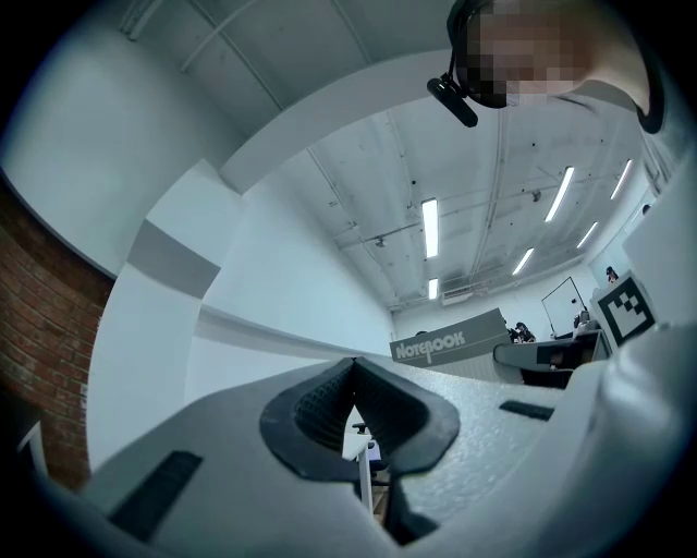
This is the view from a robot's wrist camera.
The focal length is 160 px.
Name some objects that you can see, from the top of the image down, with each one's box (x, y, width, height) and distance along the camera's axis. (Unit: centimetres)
- fluorescent ceiling light: [421, 199, 18, 59], 187.9 cm
- fluorescent ceiling light: [428, 278, 10, 22], 364.8 cm

